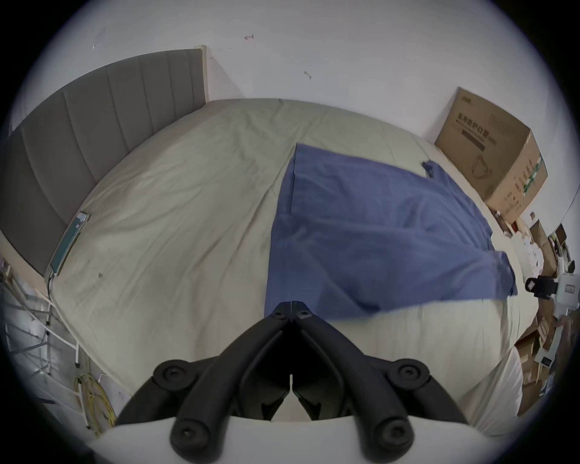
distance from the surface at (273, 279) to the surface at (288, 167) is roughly 223 mm
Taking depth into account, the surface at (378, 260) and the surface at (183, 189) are 334 mm apart.
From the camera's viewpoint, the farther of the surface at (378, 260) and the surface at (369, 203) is the surface at (369, 203).
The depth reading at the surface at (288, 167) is 318 mm.
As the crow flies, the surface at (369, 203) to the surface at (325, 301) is 195 mm.
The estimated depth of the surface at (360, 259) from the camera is 207 mm.
